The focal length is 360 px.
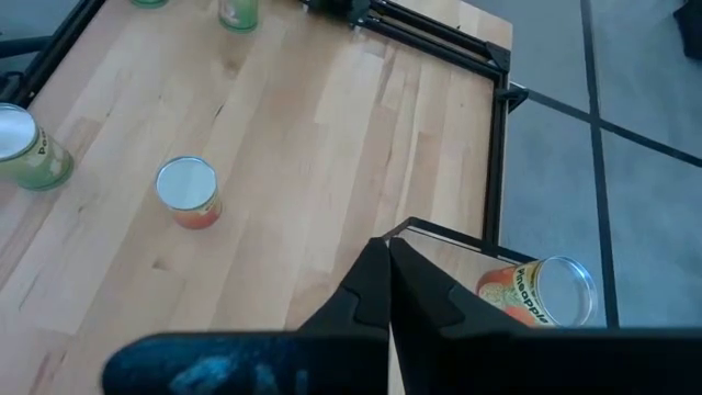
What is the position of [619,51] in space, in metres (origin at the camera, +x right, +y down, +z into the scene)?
(1.812, -0.975, 2.369)

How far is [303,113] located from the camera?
605 millimetres

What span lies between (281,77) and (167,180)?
0.956 ft

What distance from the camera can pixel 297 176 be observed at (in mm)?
564

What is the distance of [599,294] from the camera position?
65.45 inches

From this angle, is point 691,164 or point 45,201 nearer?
point 45,201

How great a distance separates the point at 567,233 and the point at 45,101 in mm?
1968

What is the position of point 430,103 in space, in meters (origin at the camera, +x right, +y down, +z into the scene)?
(0.156, -0.179, 0.688)

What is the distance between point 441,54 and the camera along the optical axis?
727 millimetres

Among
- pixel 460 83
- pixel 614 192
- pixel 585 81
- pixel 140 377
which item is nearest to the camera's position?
pixel 140 377

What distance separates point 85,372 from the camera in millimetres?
410

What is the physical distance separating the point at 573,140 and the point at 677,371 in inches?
90.31

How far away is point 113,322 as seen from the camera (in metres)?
0.434

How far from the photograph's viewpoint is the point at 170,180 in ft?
1.367

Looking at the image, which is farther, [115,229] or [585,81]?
[585,81]

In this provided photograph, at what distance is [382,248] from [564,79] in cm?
249.3

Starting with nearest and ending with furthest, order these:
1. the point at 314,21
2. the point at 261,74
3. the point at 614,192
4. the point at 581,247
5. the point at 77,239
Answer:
1. the point at 77,239
2. the point at 261,74
3. the point at 314,21
4. the point at 581,247
5. the point at 614,192

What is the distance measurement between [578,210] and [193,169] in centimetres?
193.4

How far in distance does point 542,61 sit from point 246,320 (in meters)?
2.304

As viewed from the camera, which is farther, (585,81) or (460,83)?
(585,81)

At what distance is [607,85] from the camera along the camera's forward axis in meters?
2.212

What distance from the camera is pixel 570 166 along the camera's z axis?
1890mm

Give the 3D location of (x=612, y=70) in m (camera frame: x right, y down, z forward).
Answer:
(1.697, -0.808, 2.274)
